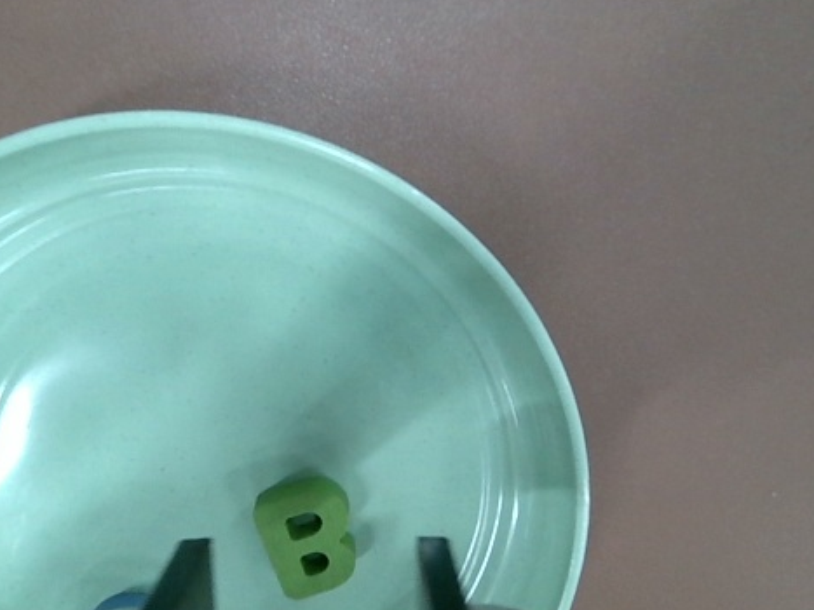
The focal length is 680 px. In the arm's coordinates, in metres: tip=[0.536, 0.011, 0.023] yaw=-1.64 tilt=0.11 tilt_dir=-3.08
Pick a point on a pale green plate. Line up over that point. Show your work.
Pale green plate: at (60, 305)
Where the gripper would land: (315, 534)
Offset right in the image ≈ -0.062 m
Offset up in the image ≈ 0.063 m
Image right, in the arm's axes = (cos(yaw), sin(yaw)) = (cos(-1.64), sin(-1.64)) = (-0.069, -0.998)
Image up, in the arm's axes = (-sin(yaw), cos(yaw)) = (0.998, -0.069)
Move = offset right * image right + offset up * image up = -0.062 * (-0.069, -0.998) + 0.063 * (0.998, -0.069) = (0.067, 0.058) m
Goal = tip + move = (0.536, 0.011) + (0.067, 0.058) = (0.603, 0.069) m
Distance to move = sqrt(0.067^2 + 0.058^2) = 0.089 m
Lined up to begin with (within 0.02 m)? 0.089 >= 0.02, so no
